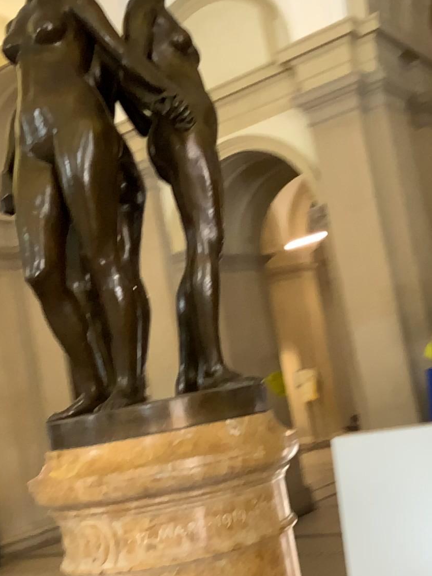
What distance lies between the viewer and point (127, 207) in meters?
1.80

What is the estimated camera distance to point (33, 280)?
5.27 feet

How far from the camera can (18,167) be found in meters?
1.60

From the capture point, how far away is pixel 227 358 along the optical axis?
1755 mm

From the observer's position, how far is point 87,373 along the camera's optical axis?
64.4 inches

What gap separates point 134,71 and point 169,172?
201 millimetres

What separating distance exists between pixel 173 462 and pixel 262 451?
173 millimetres

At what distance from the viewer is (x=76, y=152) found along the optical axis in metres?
1.53

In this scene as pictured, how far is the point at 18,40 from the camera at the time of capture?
162 centimetres

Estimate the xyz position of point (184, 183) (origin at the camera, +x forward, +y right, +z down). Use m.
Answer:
(1.66, -0.06, -0.21)

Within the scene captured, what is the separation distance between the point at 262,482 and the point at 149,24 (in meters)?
0.95

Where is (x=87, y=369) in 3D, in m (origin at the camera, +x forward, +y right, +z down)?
(1.64, -0.25, 0.16)

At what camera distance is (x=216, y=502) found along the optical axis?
4.79ft

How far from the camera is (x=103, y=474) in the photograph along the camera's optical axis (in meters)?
1.44

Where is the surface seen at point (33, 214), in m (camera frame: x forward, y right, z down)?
(1.57, -0.34, -0.13)
